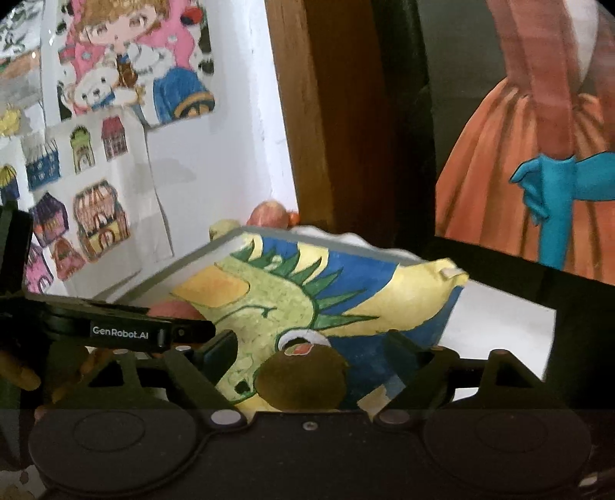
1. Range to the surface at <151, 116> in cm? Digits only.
34.2
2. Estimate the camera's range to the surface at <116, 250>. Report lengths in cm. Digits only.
35.7
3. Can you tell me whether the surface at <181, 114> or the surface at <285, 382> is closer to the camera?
surface at <285, 382>
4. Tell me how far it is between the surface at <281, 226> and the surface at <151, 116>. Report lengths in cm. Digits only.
28.3
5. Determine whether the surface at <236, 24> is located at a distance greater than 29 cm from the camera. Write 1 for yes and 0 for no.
1
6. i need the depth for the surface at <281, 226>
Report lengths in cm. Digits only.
47.8
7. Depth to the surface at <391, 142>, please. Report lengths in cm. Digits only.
54.9
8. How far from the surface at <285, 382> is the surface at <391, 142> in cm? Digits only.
53.2
